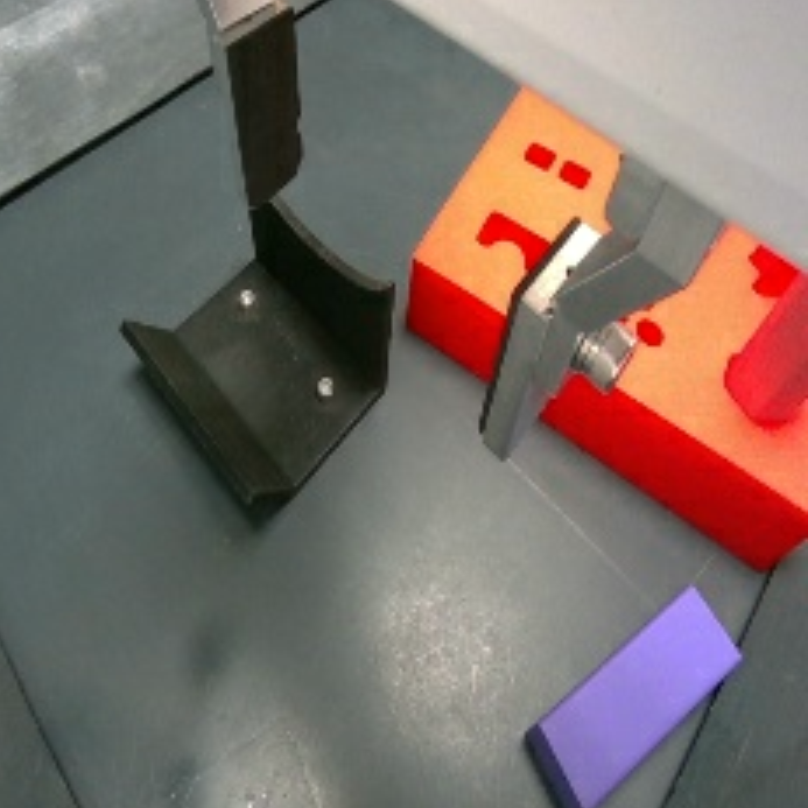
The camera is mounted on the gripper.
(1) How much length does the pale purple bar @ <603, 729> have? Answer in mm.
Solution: 101 millimetres.
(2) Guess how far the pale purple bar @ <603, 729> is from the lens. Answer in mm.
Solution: 242 millimetres.
